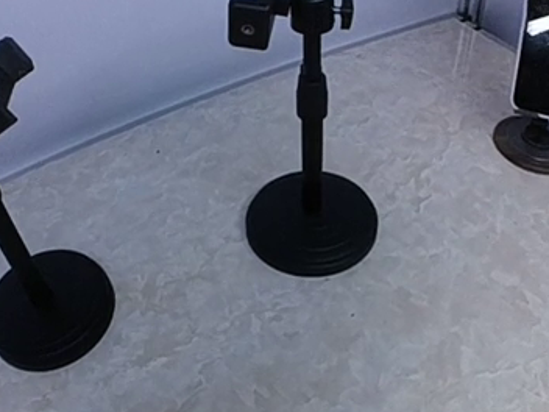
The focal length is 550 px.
Query: nearer the camera? the surface at (501, 60) or the surface at (513, 297)
Result: The surface at (513, 297)
Query: If you stretched a string from the surface at (387, 245) straight to the surface at (256, 11), how long would it be, in millimetres?
Result: Roughly 237 millimeters
Query: distance from the surface at (513, 297) to the surface at (501, 60), in millimetres?
Result: Roughly 389 millimeters
Query: Depth of the surface at (212, 24) minus depth of the surface at (387, 245), in millimetres?
Result: Roughly 149 millimeters
